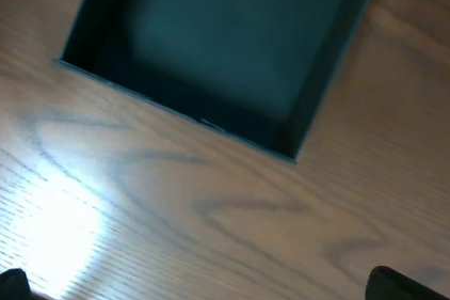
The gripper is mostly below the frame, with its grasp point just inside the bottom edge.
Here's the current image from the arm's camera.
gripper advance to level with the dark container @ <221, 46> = 0.278m
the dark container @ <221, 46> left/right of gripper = right
